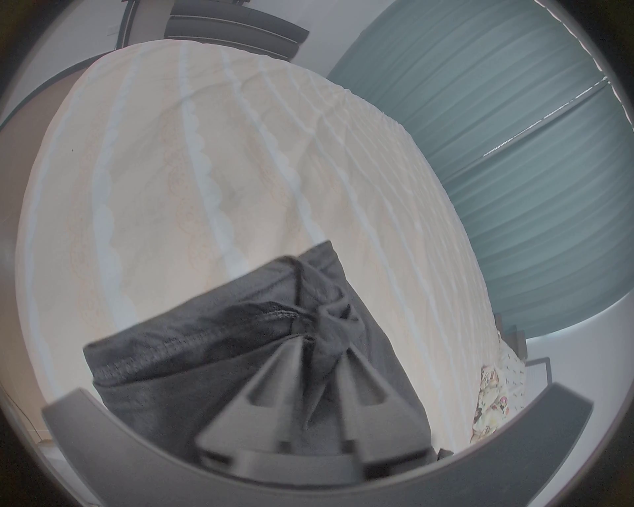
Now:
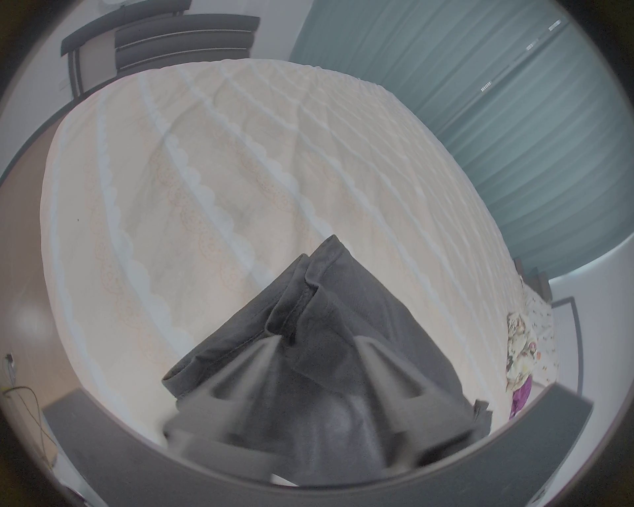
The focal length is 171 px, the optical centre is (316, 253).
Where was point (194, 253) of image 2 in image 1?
[169, 217]
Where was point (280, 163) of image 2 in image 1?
[288, 158]
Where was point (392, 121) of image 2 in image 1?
[404, 157]
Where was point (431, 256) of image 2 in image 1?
[418, 292]
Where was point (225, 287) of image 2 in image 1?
[189, 263]
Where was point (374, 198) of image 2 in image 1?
[374, 220]
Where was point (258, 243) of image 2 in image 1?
[241, 228]
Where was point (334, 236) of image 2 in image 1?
[329, 242]
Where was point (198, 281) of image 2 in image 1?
[162, 248]
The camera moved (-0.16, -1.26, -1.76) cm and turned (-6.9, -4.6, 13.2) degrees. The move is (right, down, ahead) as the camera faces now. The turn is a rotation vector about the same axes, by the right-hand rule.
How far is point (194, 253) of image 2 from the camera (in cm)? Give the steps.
In image 1: (169, 217)
Lens distortion: too large to triangulate
Estimated depth ≈ 11.2 cm
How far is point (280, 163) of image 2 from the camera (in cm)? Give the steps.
In image 1: (288, 158)
Lens distortion: too large to triangulate
Estimated depth ≈ 17.4 cm
